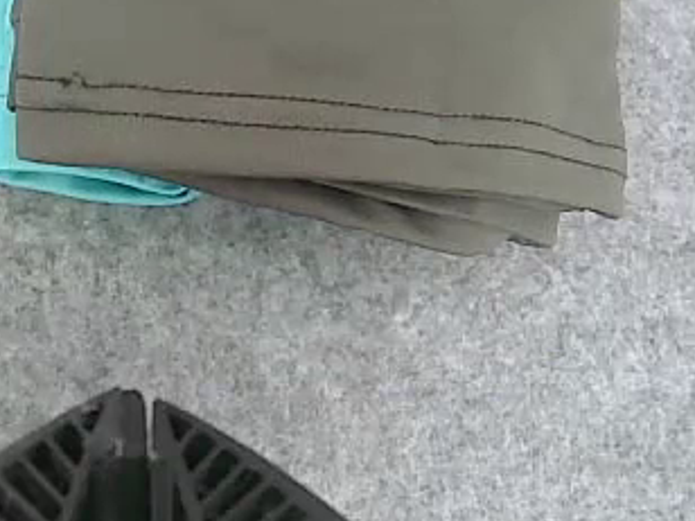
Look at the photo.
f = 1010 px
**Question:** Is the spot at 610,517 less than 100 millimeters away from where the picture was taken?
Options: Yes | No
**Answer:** No

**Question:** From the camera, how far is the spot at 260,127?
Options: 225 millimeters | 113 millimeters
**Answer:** 225 millimeters

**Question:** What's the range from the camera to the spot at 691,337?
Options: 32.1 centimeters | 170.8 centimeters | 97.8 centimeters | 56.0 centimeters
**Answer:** 32.1 centimeters

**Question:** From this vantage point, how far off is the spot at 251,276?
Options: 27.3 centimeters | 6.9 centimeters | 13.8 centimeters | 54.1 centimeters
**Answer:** 27.3 centimeters

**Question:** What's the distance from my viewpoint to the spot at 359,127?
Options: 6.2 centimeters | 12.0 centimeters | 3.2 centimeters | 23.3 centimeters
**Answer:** 23.3 centimeters

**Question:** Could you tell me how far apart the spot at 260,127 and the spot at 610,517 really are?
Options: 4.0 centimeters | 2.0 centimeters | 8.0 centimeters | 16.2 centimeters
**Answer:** 16.2 centimeters

